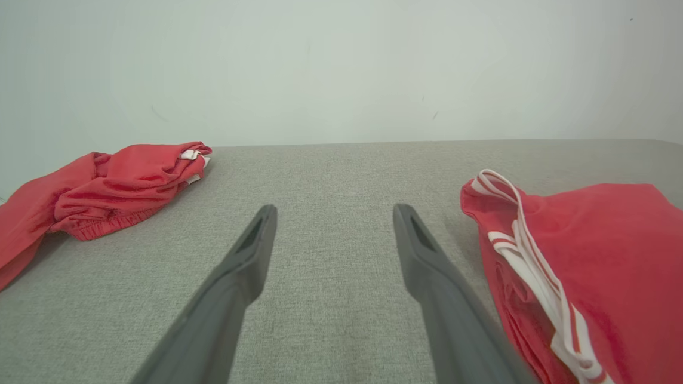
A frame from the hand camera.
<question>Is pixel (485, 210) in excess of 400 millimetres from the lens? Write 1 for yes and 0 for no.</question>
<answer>0</answer>
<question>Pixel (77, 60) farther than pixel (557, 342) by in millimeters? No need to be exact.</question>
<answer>That's about 365 millimetres.</answer>
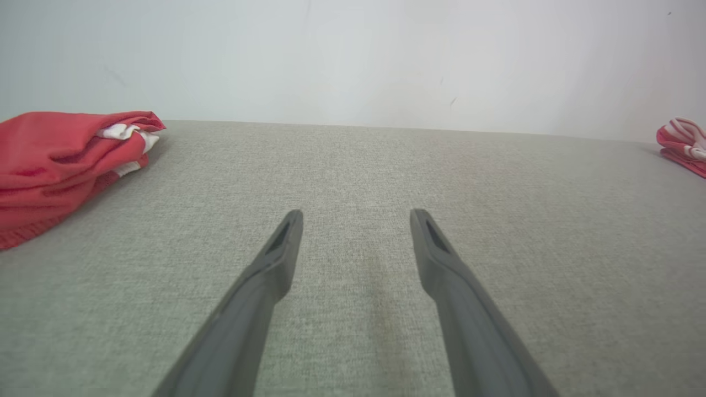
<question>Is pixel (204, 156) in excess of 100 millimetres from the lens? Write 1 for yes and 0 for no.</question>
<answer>1</answer>
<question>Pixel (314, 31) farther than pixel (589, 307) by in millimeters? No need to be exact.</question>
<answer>That's about 272 millimetres.</answer>
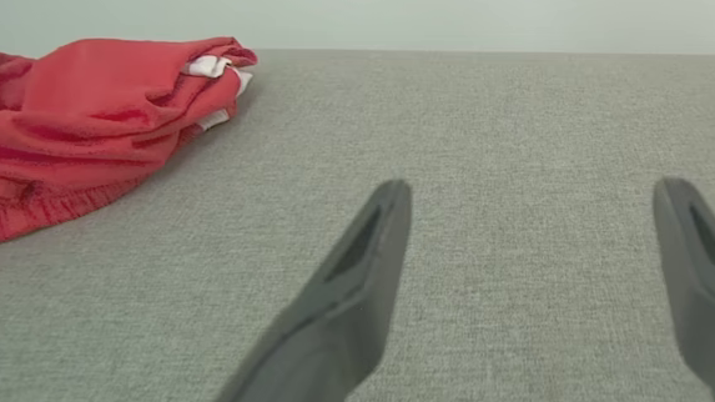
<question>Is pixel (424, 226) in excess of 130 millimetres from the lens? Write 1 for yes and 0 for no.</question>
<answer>1</answer>
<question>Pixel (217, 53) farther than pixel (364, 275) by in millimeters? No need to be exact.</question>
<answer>That's about 297 millimetres.</answer>
